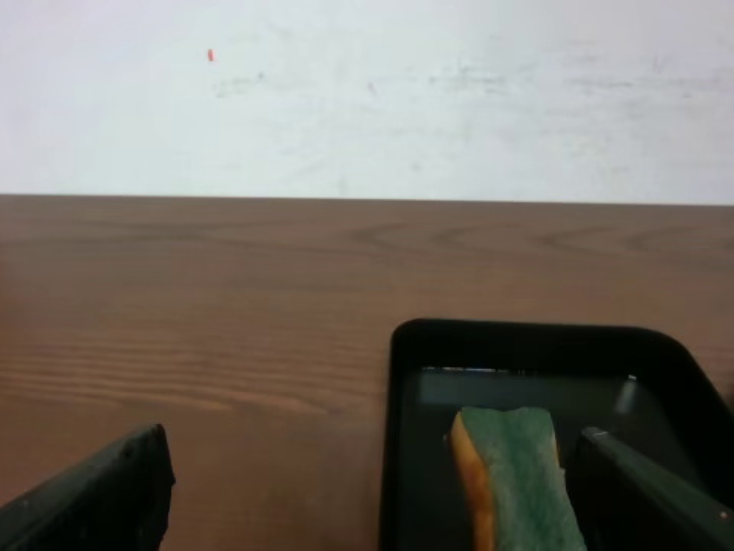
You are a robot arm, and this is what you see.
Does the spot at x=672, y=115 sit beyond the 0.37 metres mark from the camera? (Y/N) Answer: Y
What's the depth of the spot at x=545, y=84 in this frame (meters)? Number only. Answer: 0.516
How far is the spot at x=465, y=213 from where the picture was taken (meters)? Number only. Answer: 0.572
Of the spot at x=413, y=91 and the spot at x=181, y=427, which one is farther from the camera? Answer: spot at x=413, y=91
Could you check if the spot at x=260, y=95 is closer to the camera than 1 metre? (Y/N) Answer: Y
